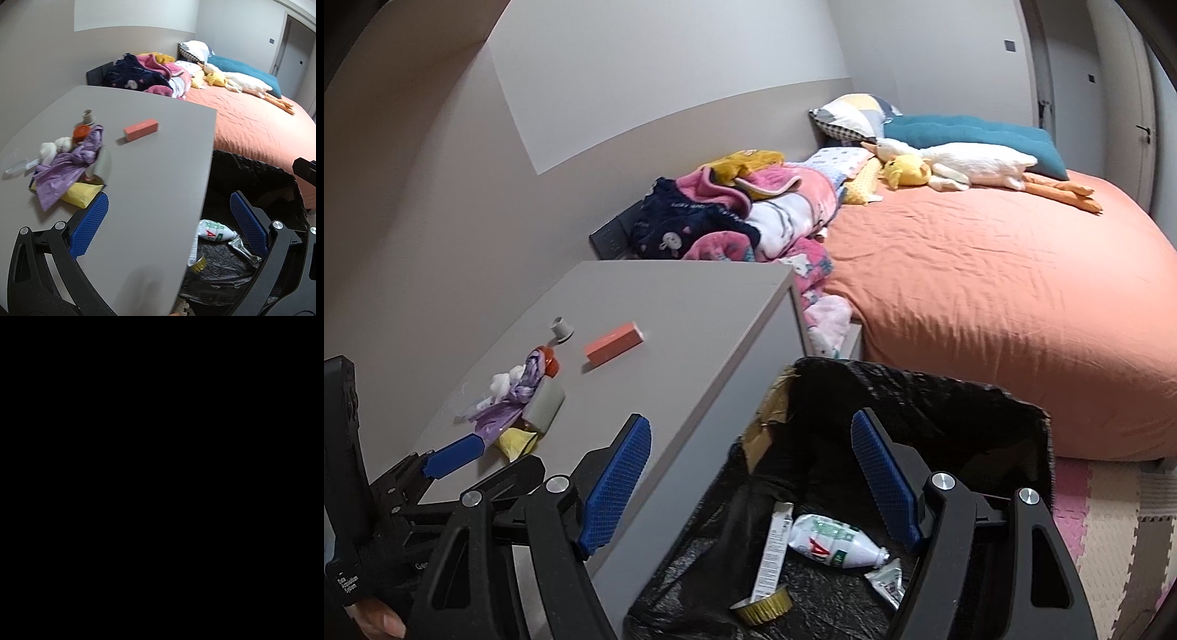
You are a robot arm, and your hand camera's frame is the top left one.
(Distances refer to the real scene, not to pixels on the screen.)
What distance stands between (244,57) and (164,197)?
2979mm

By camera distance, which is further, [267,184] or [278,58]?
[278,58]

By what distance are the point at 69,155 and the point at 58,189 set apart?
0.056m

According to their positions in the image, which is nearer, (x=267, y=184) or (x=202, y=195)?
(x=202, y=195)

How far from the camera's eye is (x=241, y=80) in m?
1.204

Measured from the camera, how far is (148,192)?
206 mm

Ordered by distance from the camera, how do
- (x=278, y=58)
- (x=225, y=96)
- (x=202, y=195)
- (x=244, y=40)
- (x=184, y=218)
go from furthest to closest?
(x=278, y=58) > (x=244, y=40) > (x=225, y=96) > (x=202, y=195) > (x=184, y=218)

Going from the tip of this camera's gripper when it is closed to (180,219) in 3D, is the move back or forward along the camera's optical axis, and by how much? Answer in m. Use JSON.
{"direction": "forward", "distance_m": 0.050}

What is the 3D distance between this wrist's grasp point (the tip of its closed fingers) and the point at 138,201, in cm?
8.1

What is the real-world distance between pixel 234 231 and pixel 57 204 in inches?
19.16

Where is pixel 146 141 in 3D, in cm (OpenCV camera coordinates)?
(-2.1, -3.0, 27.4)

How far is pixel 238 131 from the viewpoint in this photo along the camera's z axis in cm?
79.5

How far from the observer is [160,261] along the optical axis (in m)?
0.145

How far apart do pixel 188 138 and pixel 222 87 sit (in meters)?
1.264

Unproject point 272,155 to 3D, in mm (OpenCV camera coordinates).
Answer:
(674, -9, 702)

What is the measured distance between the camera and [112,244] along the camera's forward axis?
0.509 feet

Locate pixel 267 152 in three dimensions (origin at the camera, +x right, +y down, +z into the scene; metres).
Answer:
(0.643, -0.029, 0.711)

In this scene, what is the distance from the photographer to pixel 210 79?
47.97 inches

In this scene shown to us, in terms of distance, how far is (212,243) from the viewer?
0.401m

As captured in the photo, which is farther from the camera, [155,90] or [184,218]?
[155,90]

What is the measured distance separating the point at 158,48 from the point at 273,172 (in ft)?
3.817

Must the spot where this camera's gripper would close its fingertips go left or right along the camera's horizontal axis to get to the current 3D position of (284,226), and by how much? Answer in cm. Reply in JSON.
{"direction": "right", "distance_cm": 5.7}

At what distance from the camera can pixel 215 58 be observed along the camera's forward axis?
1.510m

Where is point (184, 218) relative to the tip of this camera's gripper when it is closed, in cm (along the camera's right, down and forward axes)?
(2.2, 4.7, 5.2)

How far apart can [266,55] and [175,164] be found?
306.4cm

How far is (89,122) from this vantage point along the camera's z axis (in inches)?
11.78

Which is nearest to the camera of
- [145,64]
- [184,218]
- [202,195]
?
[184,218]
